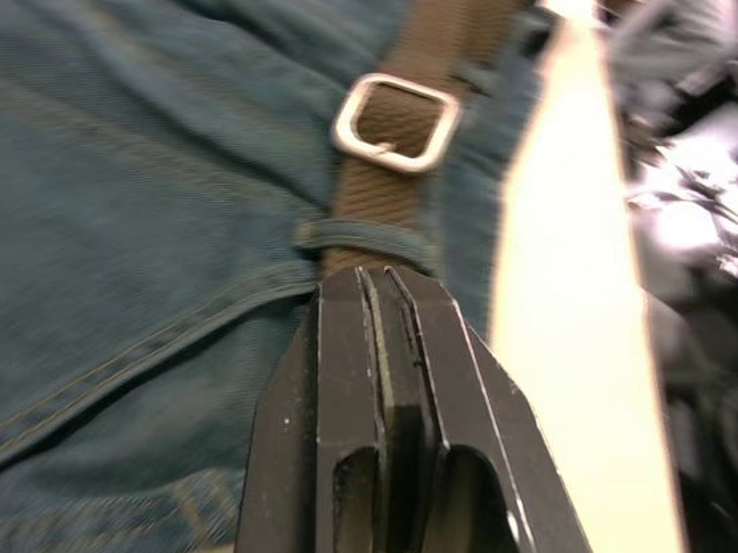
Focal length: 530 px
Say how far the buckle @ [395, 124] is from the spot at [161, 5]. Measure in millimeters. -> 114 mm
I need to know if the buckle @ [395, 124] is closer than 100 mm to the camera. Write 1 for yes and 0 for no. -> 0
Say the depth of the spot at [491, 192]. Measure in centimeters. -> 24.2 cm
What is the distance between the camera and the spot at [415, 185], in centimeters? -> 19.5 cm
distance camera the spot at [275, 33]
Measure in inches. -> 9.1 in
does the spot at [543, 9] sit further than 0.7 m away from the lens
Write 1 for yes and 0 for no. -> 0
